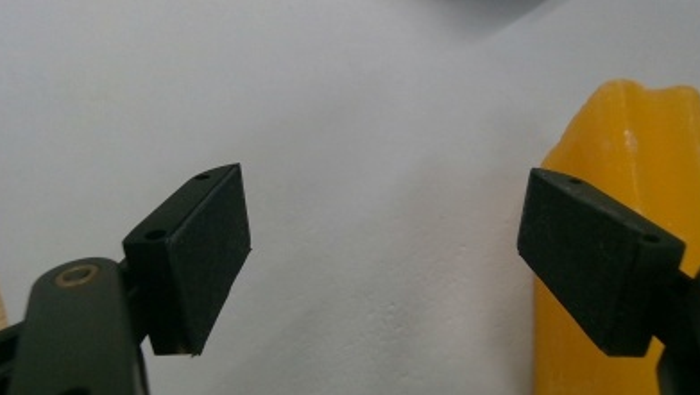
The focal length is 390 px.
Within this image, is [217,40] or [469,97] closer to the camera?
[469,97]

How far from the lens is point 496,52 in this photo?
0.221 meters

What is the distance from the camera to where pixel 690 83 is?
205mm

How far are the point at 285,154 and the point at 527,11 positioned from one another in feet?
0.564

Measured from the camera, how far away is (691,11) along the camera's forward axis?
22.6 cm

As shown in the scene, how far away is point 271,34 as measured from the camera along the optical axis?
234 millimetres

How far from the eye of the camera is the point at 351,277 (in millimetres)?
167

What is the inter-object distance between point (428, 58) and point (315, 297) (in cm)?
14.7

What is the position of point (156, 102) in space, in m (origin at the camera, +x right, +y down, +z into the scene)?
(-0.106, -0.052, 0.214)

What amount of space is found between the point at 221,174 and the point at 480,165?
5.23 inches

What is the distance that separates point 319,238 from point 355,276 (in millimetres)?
24

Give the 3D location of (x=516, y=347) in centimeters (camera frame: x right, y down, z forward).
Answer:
(6.6, 6.0, 15.2)

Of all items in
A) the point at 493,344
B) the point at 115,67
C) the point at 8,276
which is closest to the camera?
the point at 493,344

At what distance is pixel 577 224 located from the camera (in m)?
0.083

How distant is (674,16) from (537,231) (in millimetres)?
226

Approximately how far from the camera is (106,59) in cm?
23.0

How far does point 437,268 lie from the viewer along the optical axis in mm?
167

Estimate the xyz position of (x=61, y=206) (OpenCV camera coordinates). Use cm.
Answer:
(-13.9, 0.4, 18.9)

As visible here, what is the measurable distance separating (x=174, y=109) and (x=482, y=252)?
17.4 centimetres

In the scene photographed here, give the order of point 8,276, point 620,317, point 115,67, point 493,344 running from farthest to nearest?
1. point 115,67
2. point 8,276
3. point 493,344
4. point 620,317

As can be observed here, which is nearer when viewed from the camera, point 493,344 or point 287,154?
point 493,344

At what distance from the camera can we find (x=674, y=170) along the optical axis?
110 millimetres

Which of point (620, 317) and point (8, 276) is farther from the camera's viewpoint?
point (8, 276)
